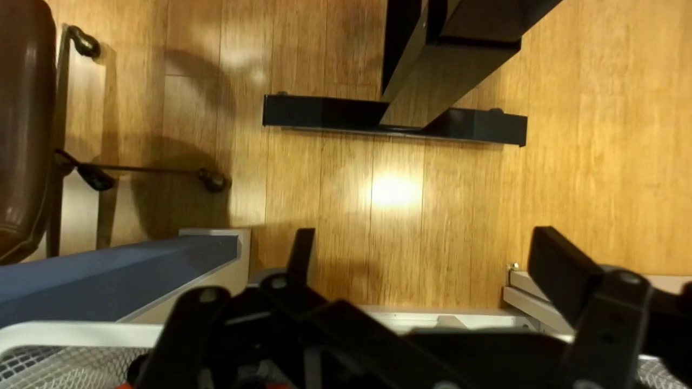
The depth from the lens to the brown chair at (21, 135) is 55 cm.
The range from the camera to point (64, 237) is 101 cm.
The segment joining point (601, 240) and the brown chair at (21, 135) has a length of 123 cm.
